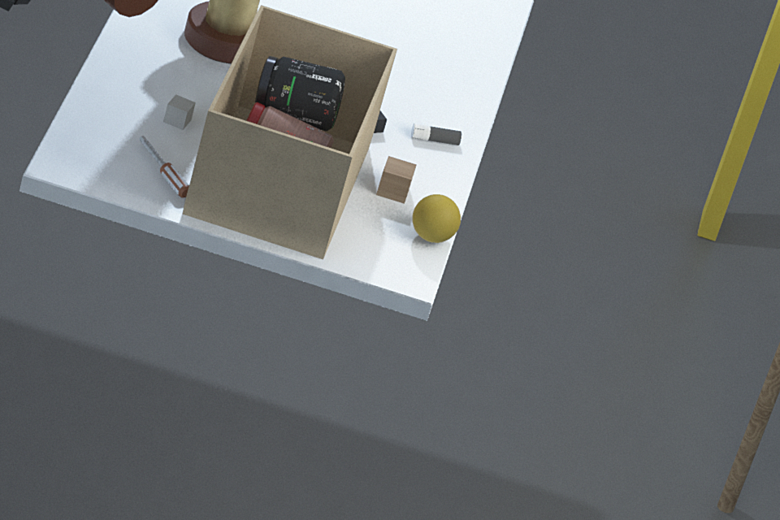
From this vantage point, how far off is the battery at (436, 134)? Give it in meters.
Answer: 4.94 meters
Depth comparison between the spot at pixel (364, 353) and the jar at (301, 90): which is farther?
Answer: the spot at pixel (364, 353)
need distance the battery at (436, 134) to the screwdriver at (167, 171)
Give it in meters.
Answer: 0.44 meters
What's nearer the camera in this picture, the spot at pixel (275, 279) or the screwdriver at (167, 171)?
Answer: the screwdriver at (167, 171)
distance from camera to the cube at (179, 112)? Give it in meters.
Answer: 4.81 meters
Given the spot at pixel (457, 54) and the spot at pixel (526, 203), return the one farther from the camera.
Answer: the spot at pixel (526, 203)
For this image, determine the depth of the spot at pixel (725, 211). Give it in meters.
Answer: 6.35 meters
